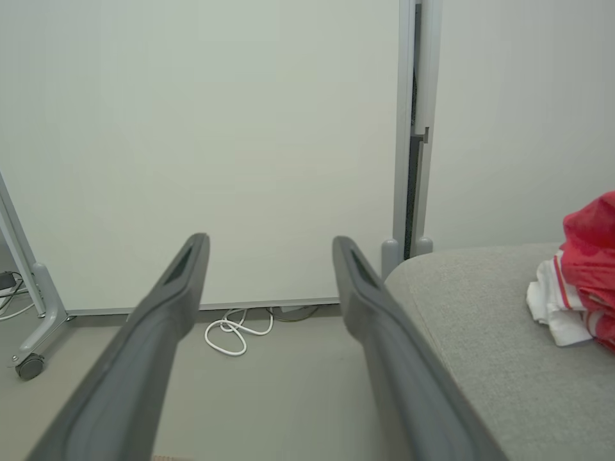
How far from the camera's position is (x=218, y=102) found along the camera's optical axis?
2.134 ft

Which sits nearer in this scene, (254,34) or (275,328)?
(254,34)

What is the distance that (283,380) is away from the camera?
2.359 ft

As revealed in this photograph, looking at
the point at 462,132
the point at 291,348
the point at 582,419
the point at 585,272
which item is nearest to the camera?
the point at 582,419

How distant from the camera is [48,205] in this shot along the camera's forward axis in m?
0.728

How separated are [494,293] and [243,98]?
1.848 ft

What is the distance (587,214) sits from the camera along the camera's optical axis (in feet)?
0.980

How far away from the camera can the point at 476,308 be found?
0.368 metres

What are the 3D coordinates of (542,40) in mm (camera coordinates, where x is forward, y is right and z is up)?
(626, 453, 368)

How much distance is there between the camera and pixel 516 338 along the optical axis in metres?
0.317

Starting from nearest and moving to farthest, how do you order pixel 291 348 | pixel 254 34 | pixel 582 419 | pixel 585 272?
pixel 582 419
pixel 585 272
pixel 254 34
pixel 291 348

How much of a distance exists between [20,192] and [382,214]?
910 mm

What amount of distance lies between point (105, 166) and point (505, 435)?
83.2cm

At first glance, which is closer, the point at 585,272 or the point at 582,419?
the point at 582,419

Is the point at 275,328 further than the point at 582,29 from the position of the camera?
Yes

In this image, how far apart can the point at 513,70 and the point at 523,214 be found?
1.064ft

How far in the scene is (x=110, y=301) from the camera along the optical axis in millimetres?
853

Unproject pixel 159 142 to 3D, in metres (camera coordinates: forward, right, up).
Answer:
(0.678, -0.335, 0.200)

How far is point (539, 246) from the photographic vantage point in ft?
1.607

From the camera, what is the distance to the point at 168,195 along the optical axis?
72.9 cm

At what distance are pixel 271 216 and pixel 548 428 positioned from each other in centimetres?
61.4

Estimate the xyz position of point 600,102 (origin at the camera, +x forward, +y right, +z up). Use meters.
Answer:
(0.677, 0.605, 0.265)

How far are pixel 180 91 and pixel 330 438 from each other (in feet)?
2.493
